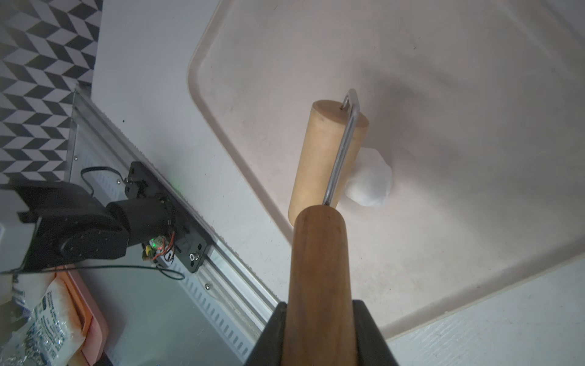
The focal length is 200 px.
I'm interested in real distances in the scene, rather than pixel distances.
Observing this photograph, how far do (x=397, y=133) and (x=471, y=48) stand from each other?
3.08 inches

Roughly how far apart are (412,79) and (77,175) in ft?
2.14

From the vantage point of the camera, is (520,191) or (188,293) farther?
(188,293)

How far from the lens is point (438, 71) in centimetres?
17.4

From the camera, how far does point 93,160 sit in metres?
0.42

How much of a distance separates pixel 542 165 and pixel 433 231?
88mm

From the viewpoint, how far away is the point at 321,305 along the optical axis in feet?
0.23

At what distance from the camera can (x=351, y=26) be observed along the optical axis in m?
0.20

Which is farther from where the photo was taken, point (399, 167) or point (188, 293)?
point (188, 293)

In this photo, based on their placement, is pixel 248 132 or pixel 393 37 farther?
pixel 248 132

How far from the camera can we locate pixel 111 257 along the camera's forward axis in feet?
0.87

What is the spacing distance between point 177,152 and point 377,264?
316mm

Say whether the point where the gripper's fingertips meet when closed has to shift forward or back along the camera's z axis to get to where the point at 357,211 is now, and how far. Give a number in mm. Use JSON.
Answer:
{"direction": "forward", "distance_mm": 121}

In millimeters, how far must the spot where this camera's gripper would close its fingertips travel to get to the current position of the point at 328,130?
93

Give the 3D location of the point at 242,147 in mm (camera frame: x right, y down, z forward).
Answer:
(-75, -51, 263)

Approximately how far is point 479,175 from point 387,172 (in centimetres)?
7.5

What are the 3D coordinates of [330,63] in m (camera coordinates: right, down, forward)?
(0.029, -0.119, 0.206)

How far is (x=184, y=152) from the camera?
12.18 inches

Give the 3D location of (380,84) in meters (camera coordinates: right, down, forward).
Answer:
(0.074, -0.093, 0.192)

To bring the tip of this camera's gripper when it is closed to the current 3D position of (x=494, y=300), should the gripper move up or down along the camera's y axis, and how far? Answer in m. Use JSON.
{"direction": "down", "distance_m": 0.039}

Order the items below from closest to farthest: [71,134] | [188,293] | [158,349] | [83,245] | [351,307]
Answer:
[351,307]
[83,245]
[188,293]
[158,349]
[71,134]

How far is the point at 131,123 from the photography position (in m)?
0.35

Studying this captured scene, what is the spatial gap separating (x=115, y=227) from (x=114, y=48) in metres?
0.28

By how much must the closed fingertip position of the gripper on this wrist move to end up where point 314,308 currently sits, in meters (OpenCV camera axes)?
(0.000, -0.013, -0.023)

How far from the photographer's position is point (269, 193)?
25.7cm

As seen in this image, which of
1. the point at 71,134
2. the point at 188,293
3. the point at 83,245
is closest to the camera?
the point at 83,245

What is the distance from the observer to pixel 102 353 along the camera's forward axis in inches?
18.91
